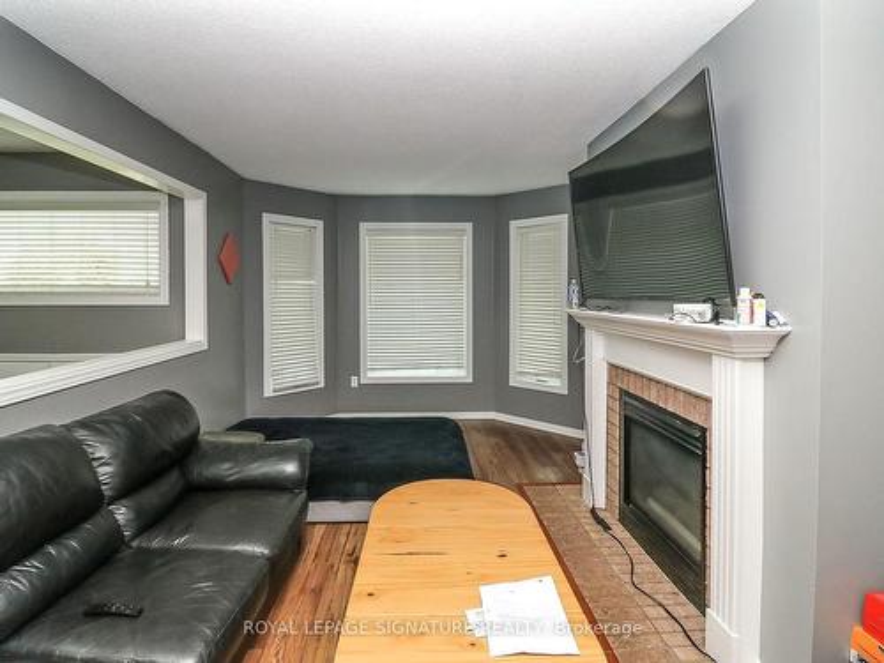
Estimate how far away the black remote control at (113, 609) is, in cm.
167.6
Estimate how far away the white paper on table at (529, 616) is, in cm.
163.0
